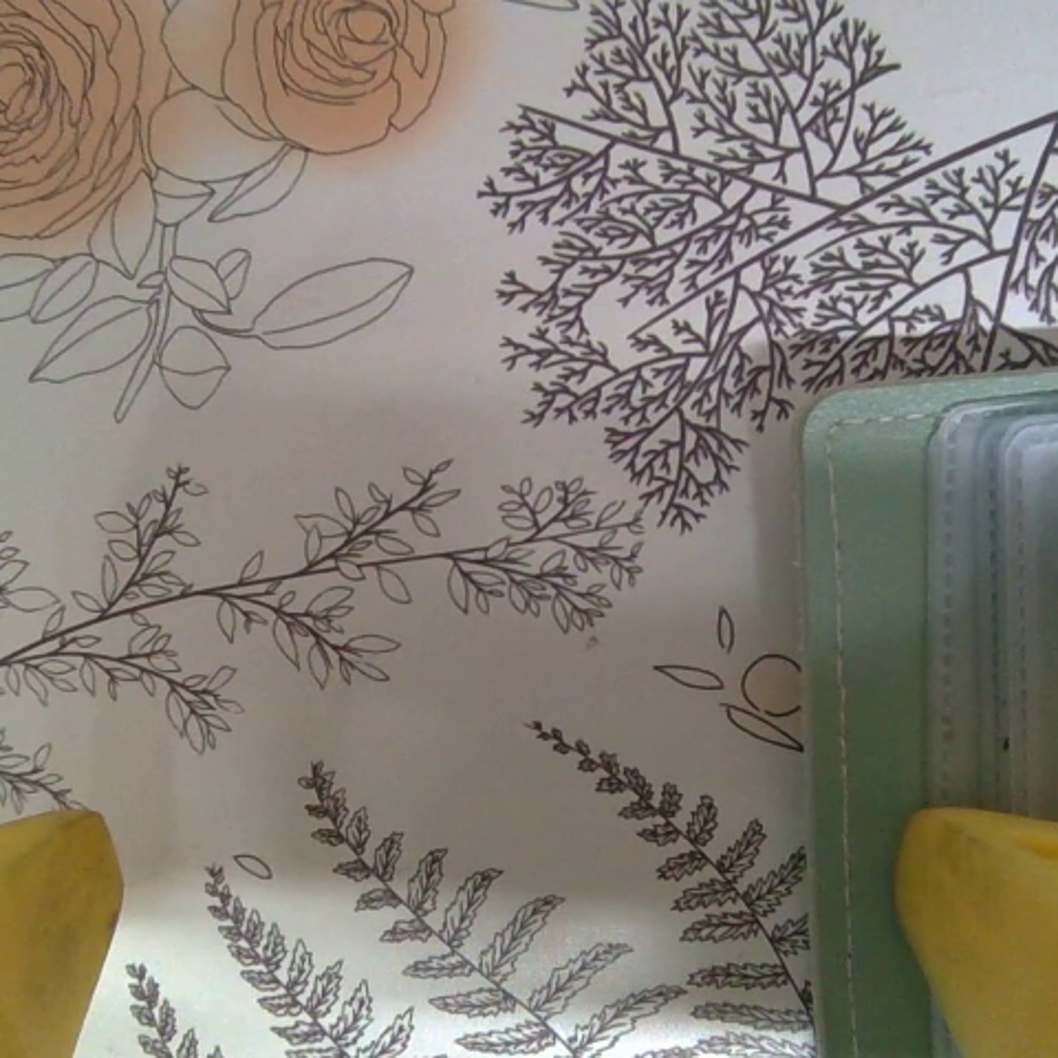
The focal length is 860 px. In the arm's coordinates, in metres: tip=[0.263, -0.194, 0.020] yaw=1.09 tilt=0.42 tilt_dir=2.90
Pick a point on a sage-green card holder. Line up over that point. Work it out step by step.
Sage-green card holder: at (948, 633)
Spot straight below the gripper: (546, 815)
Offset right in the image ~ 0.044 m
Offset up in the image ~ 0.023 m
Image right, in the arm's axes = (cos(yaw), sin(yaw)) = (cos(1.09), sin(1.09)) = (0.462, 0.887)
Image up, in the arm's axes = (-sin(yaw), cos(yaw)) = (-0.887, 0.462)
Move = offset right * image right + offset up * image up = 0.044 * (0.462, 0.887) + 0.023 * (-0.887, 0.462) = (0.000, 0.050) m
Target = tip + move = (0.263, -0.194) + (0.000, 0.050) = (0.263, -0.144) m
Distance to move = sqrt(0.000**2 + 0.050**2) = 0.050 m
Lined up to begin with (within 0.02 m)? 0.050 >= 0.02, so no
